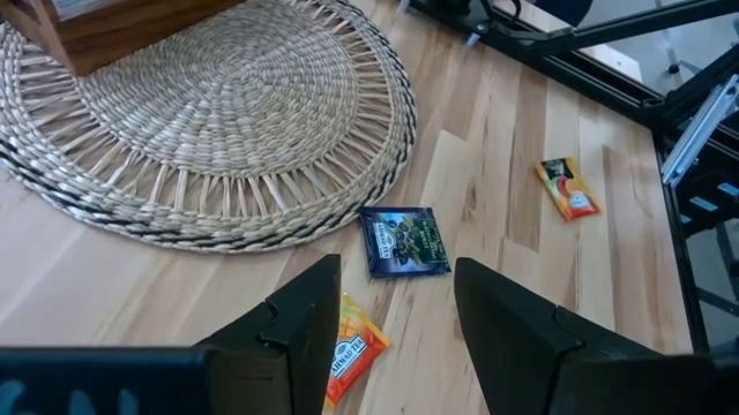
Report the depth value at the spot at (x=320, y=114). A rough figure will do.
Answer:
36 cm
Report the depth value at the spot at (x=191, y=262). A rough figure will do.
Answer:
27 cm
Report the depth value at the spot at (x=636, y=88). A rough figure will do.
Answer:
56 cm
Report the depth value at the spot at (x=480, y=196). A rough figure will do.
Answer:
39 cm
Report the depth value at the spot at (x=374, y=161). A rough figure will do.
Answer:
36 cm
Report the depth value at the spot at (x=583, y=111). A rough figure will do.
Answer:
53 cm
